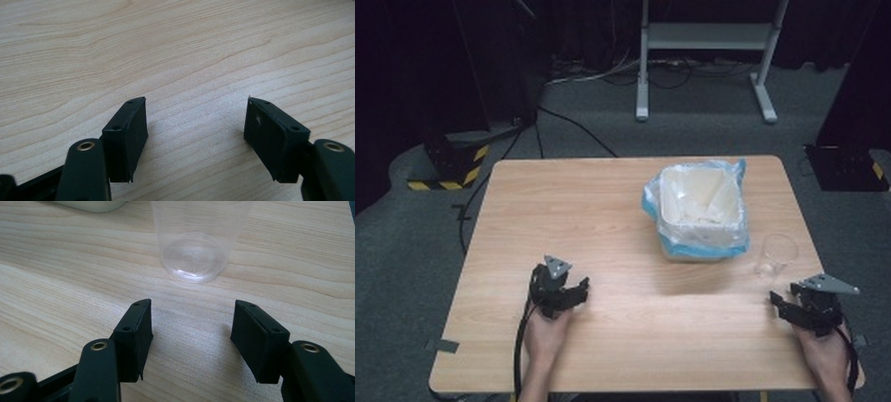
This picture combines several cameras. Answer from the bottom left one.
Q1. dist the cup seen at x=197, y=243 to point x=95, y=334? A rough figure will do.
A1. around 8 cm

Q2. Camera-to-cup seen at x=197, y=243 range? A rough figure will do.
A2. around 10 cm

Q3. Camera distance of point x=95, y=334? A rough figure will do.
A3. around 11 cm

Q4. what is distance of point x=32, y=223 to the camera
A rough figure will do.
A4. around 16 cm

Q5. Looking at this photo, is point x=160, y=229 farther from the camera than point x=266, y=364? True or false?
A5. true

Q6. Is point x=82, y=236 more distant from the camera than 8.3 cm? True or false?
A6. true

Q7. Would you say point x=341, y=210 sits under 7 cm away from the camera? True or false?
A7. false

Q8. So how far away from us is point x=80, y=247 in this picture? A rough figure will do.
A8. around 15 cm

